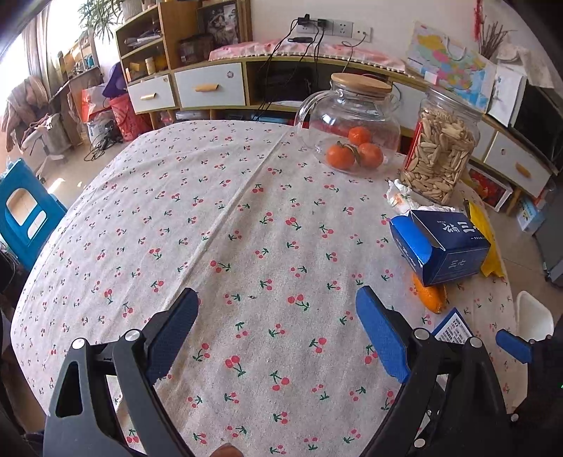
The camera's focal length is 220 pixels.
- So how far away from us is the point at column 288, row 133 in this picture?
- The depth is 352 mm.
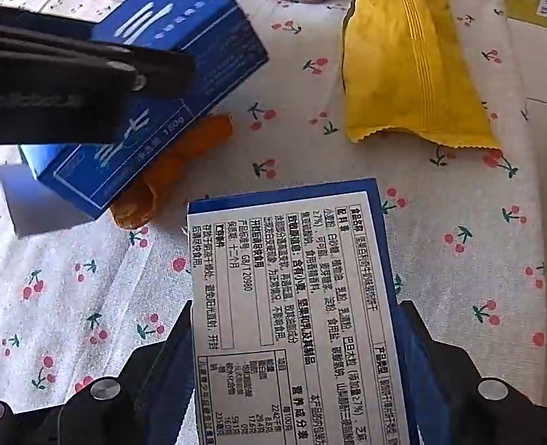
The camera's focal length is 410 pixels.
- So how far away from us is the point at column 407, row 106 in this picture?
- The depth is 178 mm.
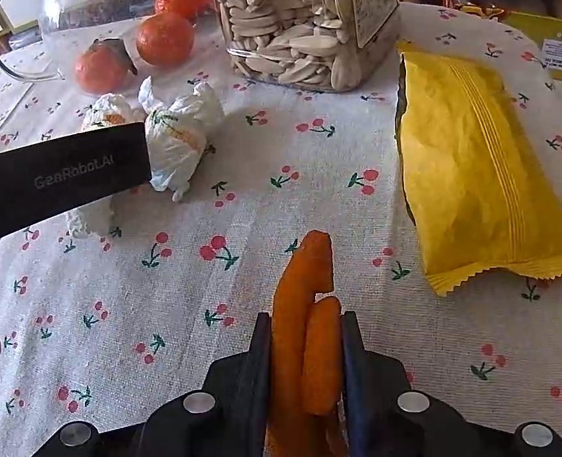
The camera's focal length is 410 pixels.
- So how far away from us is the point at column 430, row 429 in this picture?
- The depth is 65 mm.
